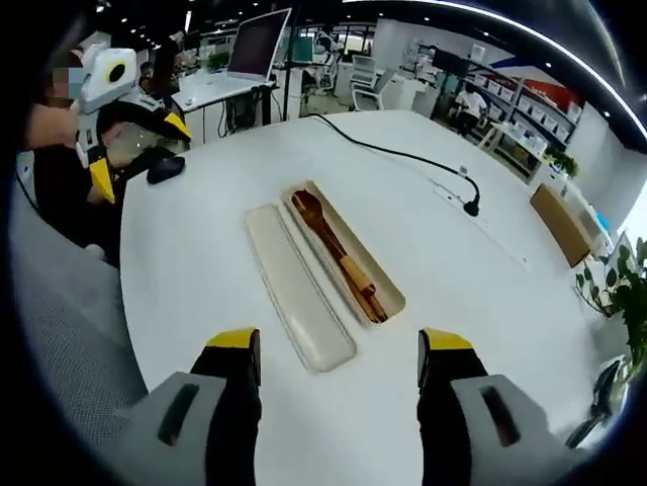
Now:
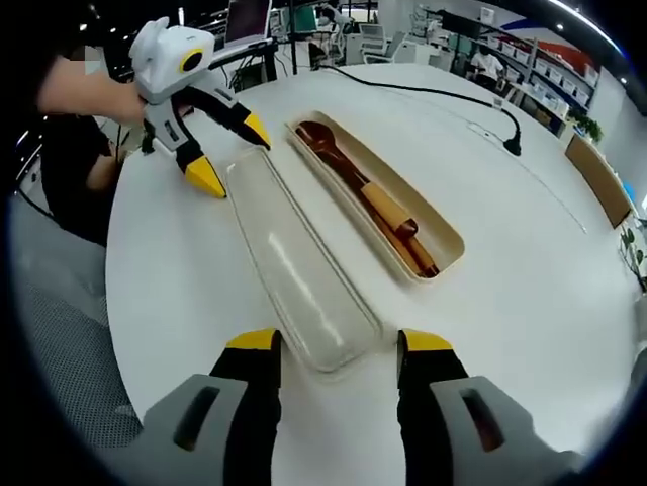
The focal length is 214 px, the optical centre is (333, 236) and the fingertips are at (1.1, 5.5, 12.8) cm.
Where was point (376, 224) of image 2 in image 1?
[348, 285]
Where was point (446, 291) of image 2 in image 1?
[393, 331]
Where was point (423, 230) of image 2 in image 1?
[379, 290]
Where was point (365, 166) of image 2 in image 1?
[343, 239]
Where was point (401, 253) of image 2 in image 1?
[363, 306]
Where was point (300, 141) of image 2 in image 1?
[294, 209]
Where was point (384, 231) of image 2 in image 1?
[353, 291]
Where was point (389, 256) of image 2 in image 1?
[355, 308]
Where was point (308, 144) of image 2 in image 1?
[300, 213]
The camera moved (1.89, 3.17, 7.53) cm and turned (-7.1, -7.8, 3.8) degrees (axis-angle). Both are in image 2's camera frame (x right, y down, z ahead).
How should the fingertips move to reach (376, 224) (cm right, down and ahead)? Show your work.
Match in image 1: (348, 285)
Lens distortion: too large to triangulate
Depth by eye ≈ 15.1 cm
Right of the camera = (x − centre x) × depth ÷ focal length = (376 − 333) × 15.1 ÷ 214 = 3.0 cm
Down from the camera = (y − centre y) × depth ÷ focal length = (224 − 236) × 15.1 ÷ 214 = -0.8 cm
Offset = (right, down, depth) − fingertips = (3.0, -0.8, 15.1) − (1.1, 5.5, 12.8) = (1.9, -6.3, 2.3) cm
Between the fingers? no
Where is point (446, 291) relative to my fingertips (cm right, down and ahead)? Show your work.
Match in image 1: (393, 331)
Lens distortion: too large to triangulate
Depth by eye ≈ 13.4 cm
Right of the camera ≈ 8.0 cm
Down from the camera ≈ 3.9 cm
Offset = (right, down, depth) − fingertips = (8.0, 3.9, 13.4) − (1.1, 5.5, 12.8) = (6.9, -1.6, 0.6) cm
Between the fingers? no
